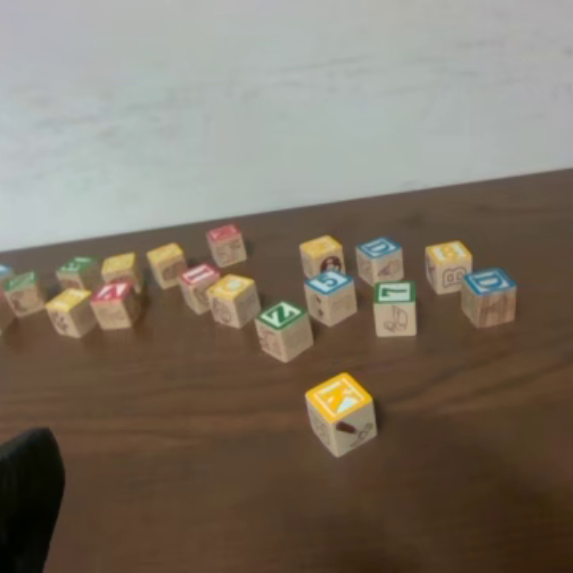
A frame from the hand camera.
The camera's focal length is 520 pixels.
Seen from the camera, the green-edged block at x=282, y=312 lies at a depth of 38.3 cm.
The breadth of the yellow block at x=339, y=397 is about 2.9 cm.
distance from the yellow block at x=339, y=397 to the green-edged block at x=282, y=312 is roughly 10.0 cm
